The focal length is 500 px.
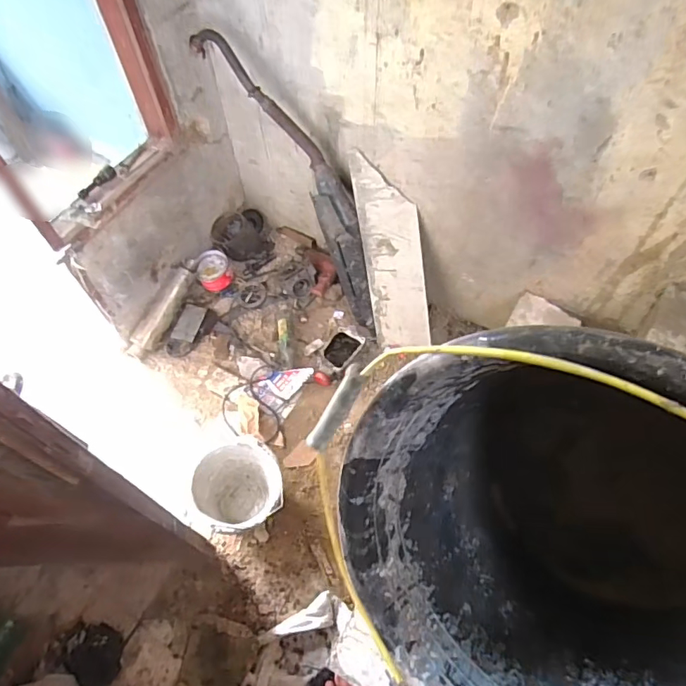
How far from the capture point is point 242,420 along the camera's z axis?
1.55 meters

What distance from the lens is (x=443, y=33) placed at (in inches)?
41.34

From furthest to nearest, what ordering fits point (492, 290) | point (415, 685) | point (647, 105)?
point (492, 290) > point (647, 105) > point (415, 685)

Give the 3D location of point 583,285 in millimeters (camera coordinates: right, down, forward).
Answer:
(669, -160, 1384)

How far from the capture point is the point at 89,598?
1.34 metres

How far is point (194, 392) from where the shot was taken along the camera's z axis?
1.69 meters

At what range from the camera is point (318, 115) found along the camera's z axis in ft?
4.66

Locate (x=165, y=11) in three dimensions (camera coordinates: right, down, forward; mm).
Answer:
(-447, -833, 1251)

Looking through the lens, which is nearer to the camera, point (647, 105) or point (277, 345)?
point (647, 105)

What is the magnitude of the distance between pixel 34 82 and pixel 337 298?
169.4cm

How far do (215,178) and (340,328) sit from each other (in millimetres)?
681

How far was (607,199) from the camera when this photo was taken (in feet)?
3.77

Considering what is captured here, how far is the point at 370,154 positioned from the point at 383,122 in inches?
4.49

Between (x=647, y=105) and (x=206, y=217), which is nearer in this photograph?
(x=647, y=105)

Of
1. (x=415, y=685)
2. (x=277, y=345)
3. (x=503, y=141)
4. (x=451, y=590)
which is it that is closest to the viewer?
(x=415, y=685)

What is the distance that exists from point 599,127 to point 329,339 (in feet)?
3.26

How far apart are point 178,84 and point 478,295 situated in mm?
1087

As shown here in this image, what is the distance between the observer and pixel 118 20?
1185mm

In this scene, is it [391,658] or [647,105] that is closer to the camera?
[391,658]

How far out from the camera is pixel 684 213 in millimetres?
1092

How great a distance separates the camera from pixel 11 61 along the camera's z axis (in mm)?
2074

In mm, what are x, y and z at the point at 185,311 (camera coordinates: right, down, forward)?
(-553, -110, 1750)

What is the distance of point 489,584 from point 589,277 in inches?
44.87
